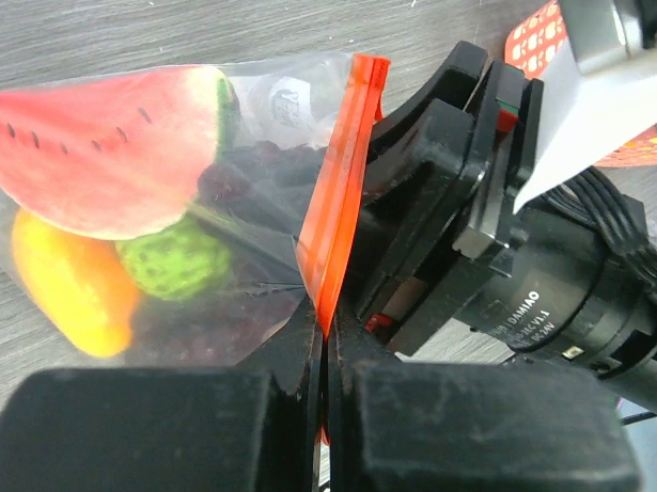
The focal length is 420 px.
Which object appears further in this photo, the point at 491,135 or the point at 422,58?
the point at 422,58

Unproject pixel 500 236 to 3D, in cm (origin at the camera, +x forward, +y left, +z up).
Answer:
(9.4, -3.9, 0.2)

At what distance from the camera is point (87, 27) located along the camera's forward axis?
0.313m

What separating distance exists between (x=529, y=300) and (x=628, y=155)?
14.48 inches

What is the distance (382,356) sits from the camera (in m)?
0.086

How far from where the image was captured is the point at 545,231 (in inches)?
4.91

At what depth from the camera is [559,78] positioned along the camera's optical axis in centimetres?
10.6

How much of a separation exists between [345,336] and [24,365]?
303 mm

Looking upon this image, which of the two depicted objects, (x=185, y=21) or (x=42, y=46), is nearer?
(x=42, y=46)

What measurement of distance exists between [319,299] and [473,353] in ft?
1.258

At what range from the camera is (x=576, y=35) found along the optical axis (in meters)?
0.087

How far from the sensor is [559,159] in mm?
95

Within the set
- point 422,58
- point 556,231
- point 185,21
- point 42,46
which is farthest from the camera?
point 422,58

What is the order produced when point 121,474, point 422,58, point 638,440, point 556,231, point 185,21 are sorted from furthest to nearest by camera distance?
point 638,440
point 422,58
point 185,21
point 556,231
point 121,474

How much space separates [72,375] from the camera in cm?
3.4

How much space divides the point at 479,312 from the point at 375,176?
0.185 ft

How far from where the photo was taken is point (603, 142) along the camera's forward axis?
90 mm

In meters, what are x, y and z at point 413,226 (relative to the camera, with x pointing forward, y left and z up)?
(0.110, -0.022, 0.005)

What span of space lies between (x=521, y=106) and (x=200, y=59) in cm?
29.9

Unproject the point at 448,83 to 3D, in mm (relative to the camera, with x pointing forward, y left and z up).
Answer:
(130, -37, 50)

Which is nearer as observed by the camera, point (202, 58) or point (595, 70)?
point (595, 70)

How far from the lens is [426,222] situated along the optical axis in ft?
0.353

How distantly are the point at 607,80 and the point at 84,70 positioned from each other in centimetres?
34.5
